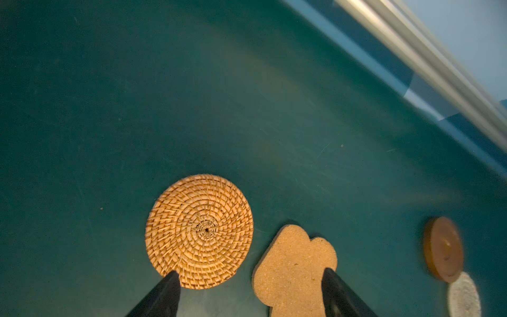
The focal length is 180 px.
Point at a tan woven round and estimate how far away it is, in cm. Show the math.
Location: (199, 225)
Endpoints: (153, 205), (246, 255)
Apparent size = √((246 − 153)² + (255 − 205)²) = 106 px
Actual size ≈ 10.4 cm
Depth = focal length × actual size / apparent size = 180 × 10.4 / 106 = 17.7 cm
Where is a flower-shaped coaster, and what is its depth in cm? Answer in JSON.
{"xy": [296, 258], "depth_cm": 21.3}
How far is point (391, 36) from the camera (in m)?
0.24
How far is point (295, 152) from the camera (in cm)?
23.9
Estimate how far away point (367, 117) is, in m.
0.31
